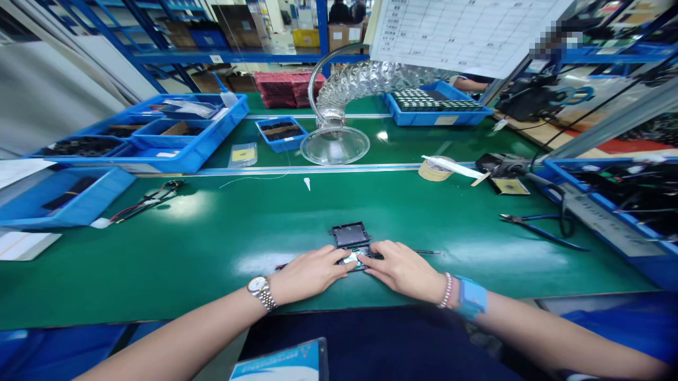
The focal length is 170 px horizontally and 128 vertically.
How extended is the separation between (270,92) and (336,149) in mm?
576

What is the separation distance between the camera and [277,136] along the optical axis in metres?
0.55

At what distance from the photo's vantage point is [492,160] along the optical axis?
1.612 feet

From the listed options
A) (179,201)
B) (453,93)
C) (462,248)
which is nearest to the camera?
(462,248)

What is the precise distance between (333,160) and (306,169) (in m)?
0.09

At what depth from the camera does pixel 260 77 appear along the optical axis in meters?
0.71

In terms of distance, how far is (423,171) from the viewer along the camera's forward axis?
457 mm

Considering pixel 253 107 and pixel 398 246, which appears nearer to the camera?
pixel 398 246

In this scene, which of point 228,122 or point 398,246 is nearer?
point 398,246

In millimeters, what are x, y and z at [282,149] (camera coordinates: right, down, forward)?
(-189, -176, 524)

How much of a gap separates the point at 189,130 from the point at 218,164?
8.77 inches

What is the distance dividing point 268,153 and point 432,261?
597 millimetres

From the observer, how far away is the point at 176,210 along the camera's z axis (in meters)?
0.40

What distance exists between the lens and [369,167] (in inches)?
19.57

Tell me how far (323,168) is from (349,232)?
0.26 m

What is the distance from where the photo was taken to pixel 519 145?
0.75 metres

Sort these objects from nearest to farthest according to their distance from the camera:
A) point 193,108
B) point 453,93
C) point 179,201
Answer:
point 179,201, point 193,108, point 453,93

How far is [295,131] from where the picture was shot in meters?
0.57

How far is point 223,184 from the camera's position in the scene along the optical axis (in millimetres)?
444

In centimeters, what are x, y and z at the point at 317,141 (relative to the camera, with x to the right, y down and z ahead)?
(-7.0, -18.7, 46.7)

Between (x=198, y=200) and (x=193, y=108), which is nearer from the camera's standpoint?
(x=198, y=200)

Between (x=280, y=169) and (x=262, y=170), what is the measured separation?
1.97 inches

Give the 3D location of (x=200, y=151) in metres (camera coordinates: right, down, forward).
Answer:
(-0.401, -0.151, 0.468)
